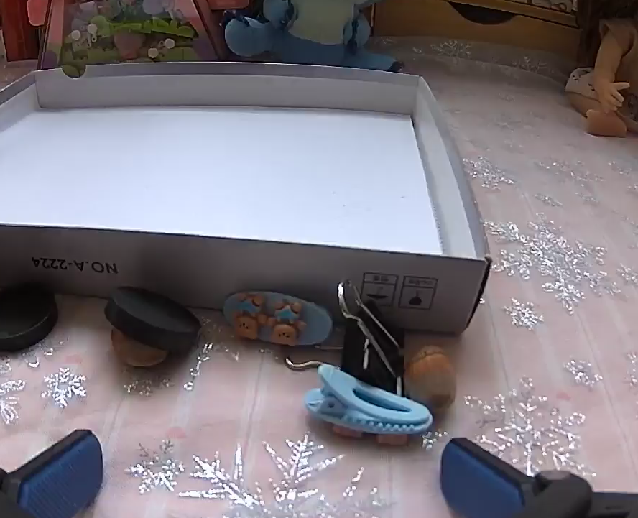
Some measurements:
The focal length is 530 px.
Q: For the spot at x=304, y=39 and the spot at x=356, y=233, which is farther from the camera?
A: spot at x=304, y=39
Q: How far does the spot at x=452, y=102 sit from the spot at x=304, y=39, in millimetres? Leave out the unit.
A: 136
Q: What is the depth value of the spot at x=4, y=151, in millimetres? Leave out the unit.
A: 307
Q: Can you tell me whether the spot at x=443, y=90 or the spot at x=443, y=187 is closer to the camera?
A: spot at x=443, y=187
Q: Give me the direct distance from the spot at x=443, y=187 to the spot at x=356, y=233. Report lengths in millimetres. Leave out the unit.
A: 58
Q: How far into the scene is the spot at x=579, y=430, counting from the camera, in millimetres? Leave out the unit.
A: 162
